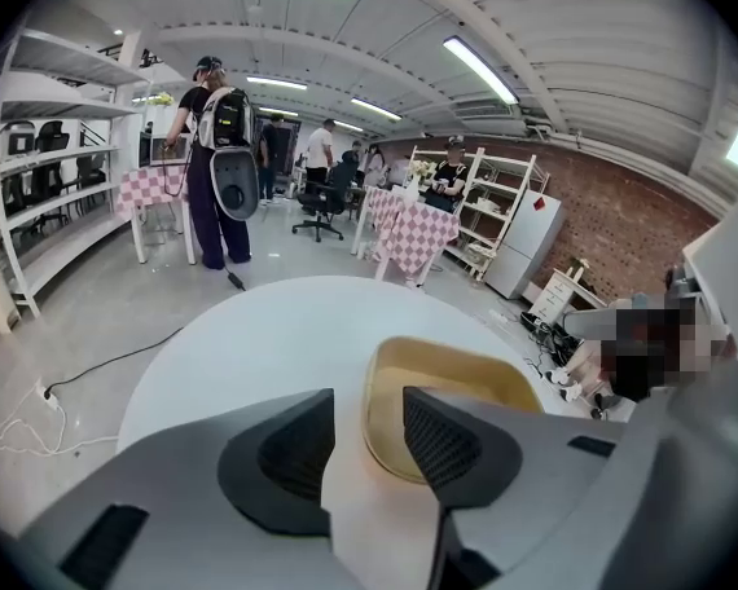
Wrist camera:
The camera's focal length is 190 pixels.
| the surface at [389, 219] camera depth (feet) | 4.6 |
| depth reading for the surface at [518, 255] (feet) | 7.2 |
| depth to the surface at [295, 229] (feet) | 7.6 |
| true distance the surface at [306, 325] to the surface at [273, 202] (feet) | 14.1 |
